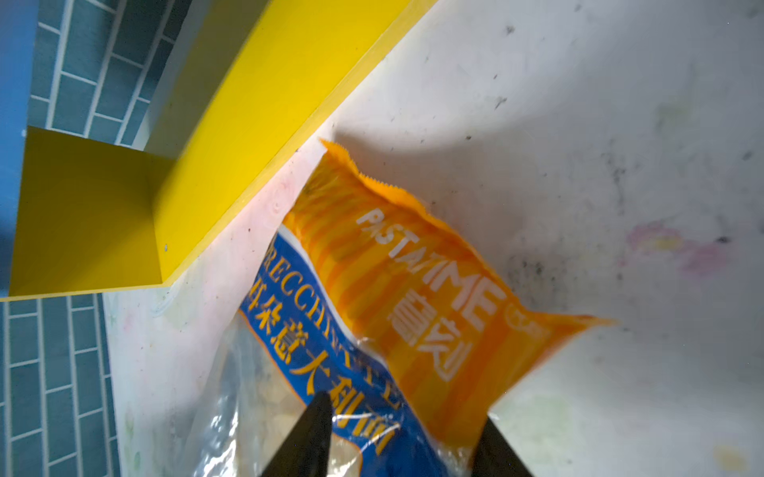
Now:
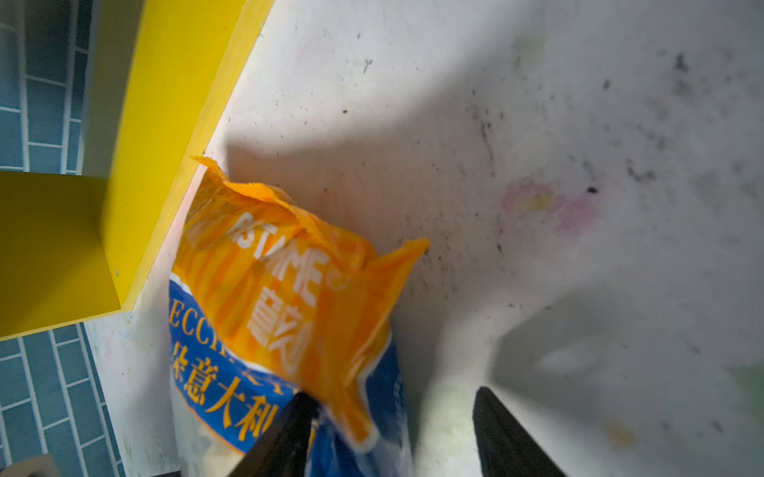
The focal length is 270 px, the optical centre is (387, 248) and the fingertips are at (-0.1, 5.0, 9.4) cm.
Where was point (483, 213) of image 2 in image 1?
[606, 245]
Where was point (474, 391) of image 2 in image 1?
[572, 403]
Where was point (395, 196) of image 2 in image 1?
[512, 218]
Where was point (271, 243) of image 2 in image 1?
[410, 249]
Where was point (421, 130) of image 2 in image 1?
[550, 165]
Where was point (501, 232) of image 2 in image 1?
[623, 264]
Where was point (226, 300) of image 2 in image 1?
[355, 283]
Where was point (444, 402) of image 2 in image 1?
[536, 410]
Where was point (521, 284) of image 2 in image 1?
[637, 311]
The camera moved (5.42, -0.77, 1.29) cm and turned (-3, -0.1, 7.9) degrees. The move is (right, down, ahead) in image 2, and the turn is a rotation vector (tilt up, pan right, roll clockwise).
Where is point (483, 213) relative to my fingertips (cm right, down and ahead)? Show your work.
In image 1: (606, 245)
Lens distortion: small
Corrected for the turn = (606, 245) rotated by (3, 0.1, -7.9) degrees = (604, 201)
Disparity in x = 604 - 483 = 121 px
Pixels from centre = 604 - 387 = 217 px
Depth = (focal length * move right - pixels from centre * move ahead) / disparity = (270 * 5.42 - 217 * 1.29) / 121 = (1463.4 - 279.93) / 121 = 1183.47 / 121 = 9.8 cm
Right of the camera = (x - centre x) * depth / focal length = (483 - 387) * 9.8 / 270 = 3.5 cm
Down from the camera = (y - centre y) * depth / focal length = (213 - 248) * 9.8 / 270 = -1.3 cm
Offset = (right, down, depth) - fingertips = (3.5, -1.3, 9.8) - (-0.1, 5.0, 9.4) = (3.6, -6.3, 0.4) cm
Is that point where the fingertips would close? no
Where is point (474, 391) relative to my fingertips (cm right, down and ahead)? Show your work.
In image 1: (572, 403)
Lens distortion: small
Corrected for the turn = (572, 403) rotated by (3, 0.1, -7.9) degrees = (586, 359)
Disparity in x = 586 - 474 = 112 px
Pixels from centre = 586 - 387 = 199 px
Depth = (focal length * move right - pixels from centre * move ahead) / disparity = (270 * 5.42 - 199 * 1.29) / 112 = (1463.4 - 256.71) / 112 = 1206.69 / 112 = 10.8 cm
Right of the camera ≈ 3.4 cm
Down from the camera ≈ 5.3 cm
Offset = (right, down, depth) - fingertips = (3.4, 5.3, 10.8) - (-0.1, 5.0, 9.4) = (3.5, 0.3, 1.4) cm
Is that point where the fingertips would close? maybe
